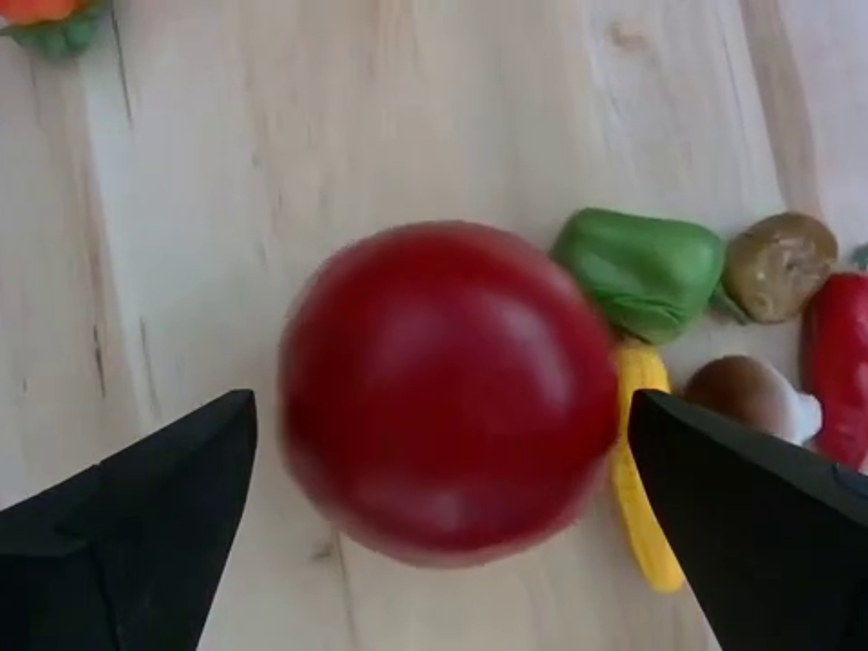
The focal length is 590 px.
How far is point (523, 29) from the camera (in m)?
0.157
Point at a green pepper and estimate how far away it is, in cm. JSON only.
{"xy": [642, 268], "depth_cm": 13.1}
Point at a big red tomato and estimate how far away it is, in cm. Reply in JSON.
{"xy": [442, 391], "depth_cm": 9.4}
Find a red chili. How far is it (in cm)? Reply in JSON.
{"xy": [850, 362], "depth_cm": 14.2}
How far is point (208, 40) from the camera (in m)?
0.156
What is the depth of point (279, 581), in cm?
15.1
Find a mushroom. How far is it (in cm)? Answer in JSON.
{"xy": [747, 391], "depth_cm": 13.4}
